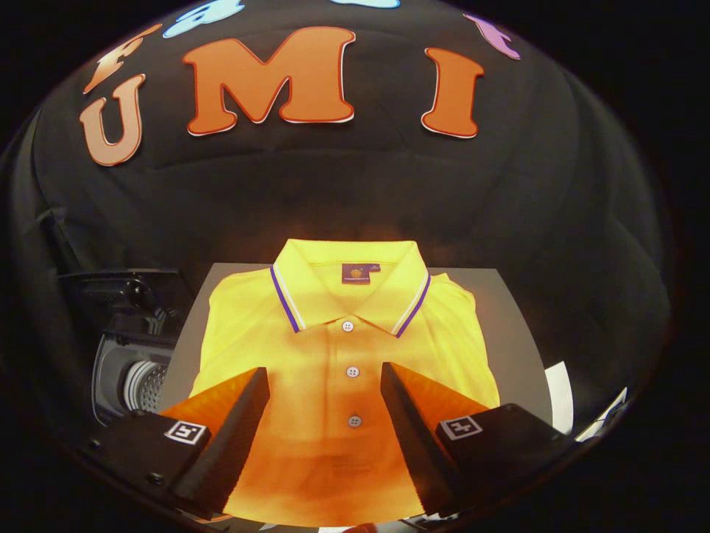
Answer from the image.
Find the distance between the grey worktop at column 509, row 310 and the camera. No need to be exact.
Depth: 28 cm.
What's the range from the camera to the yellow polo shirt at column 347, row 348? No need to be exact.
I'd estimate 20 cm.
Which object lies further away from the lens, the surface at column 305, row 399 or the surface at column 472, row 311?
The surface at column 472, row 311 is the more distant one.
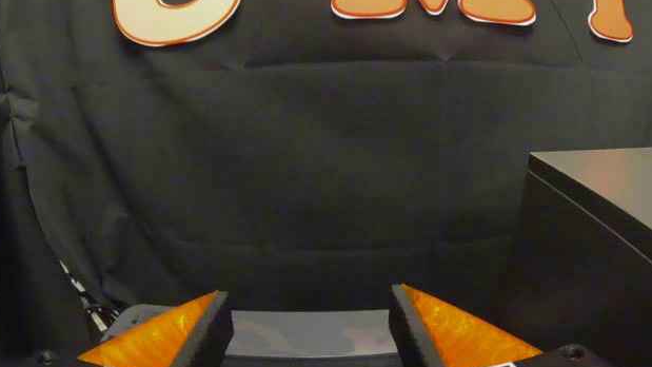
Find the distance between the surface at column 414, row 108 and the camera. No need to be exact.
Depth: 61 cm.
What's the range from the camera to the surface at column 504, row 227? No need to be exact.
I'd estimate 72 cm.
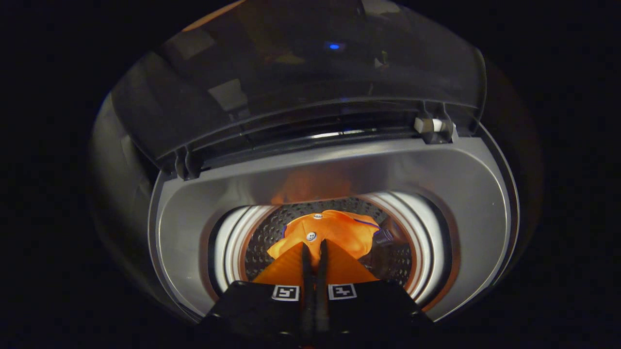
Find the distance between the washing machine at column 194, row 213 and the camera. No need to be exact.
Depth: 14 cm.
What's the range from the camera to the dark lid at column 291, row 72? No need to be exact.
I'd estimate 7 cm.
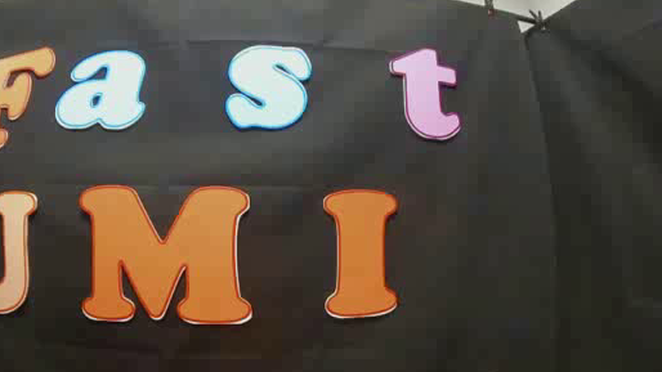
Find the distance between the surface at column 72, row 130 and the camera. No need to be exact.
Depth: 94 cm.
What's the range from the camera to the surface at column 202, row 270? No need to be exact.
I'd estimate 90 cm.
